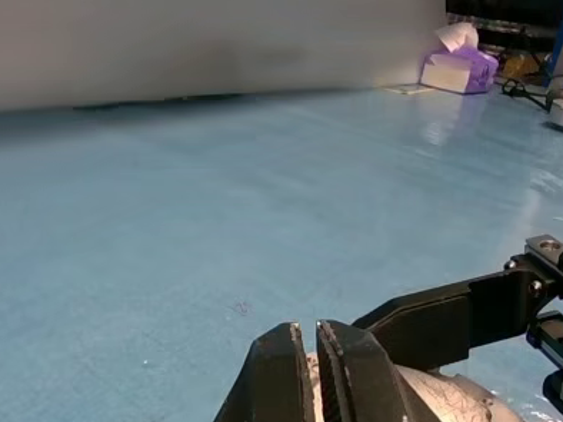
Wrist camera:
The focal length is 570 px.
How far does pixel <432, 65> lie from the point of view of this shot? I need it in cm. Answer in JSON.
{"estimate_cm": 97.6}
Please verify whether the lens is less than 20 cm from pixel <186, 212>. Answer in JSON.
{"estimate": false}
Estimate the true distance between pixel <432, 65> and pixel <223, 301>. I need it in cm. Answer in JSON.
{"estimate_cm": 80.0}
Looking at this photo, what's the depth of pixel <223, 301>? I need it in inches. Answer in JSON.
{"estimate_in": 11.1}
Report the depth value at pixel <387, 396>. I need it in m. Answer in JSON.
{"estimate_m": 0.073}
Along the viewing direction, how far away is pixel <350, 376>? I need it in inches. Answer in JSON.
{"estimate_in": 3.0}
